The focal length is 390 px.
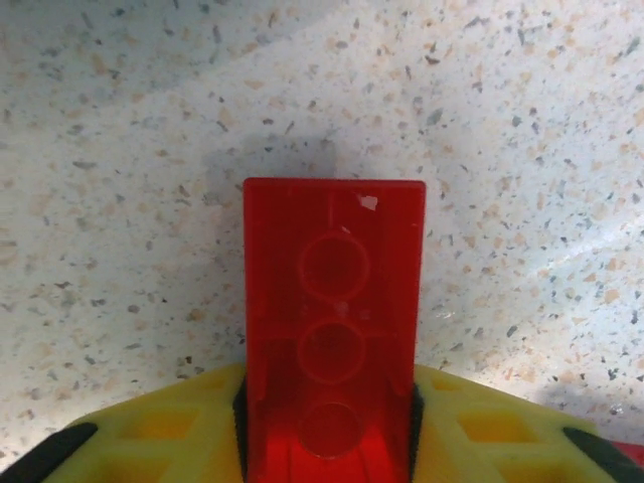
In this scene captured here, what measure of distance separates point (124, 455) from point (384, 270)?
5.0 cm

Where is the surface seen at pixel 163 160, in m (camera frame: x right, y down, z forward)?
(-0.035, -0.018, 0.085)

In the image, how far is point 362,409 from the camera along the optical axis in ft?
0.243

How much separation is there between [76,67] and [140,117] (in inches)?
0.61

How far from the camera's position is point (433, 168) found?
0.093 meters

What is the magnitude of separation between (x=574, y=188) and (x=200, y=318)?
0.098 metres

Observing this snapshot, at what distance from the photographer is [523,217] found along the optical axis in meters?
0.098

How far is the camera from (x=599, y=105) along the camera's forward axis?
0.096 meters

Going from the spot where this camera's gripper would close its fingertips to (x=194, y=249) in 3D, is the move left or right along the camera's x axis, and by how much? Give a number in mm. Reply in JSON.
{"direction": "left", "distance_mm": 30}

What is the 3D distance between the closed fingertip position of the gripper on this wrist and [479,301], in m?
0.044

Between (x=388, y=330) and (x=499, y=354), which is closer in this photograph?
(x=388, y=330)

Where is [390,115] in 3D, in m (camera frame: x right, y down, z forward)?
(0.016, -0.029, 0.090)

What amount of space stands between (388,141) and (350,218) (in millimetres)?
31

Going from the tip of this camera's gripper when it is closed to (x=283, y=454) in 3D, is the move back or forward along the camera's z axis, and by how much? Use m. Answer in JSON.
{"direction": "back", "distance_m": 0.019}

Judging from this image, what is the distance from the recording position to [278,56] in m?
0.085

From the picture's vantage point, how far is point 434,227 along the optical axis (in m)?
0.095

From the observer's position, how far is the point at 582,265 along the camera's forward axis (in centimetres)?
10.2

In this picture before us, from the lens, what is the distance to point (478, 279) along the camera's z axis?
0.099 metres

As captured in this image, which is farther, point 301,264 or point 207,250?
point 207,250

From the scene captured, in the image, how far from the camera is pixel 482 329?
101 mm

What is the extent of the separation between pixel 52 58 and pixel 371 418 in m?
0.096

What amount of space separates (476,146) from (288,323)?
0.062 meters

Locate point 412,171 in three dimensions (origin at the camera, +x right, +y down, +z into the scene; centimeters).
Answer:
(2.1, -1.6, 9.3)

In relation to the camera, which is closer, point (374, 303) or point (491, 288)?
point (374, 303)

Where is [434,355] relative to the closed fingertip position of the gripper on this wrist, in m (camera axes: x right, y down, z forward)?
(0.028, -0.005, 0.008)
